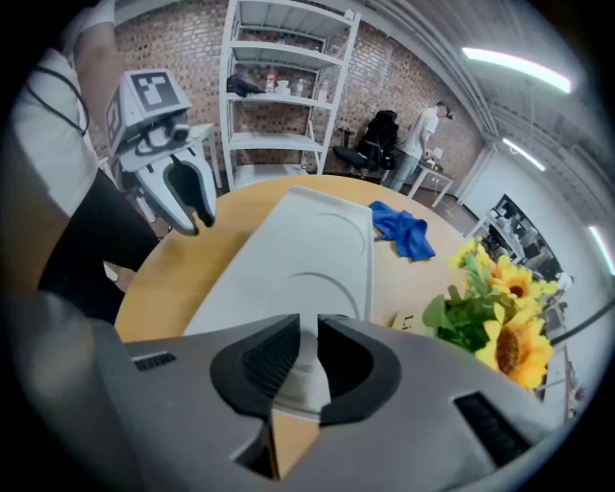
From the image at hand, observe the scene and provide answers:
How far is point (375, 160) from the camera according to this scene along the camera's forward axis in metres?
1.390
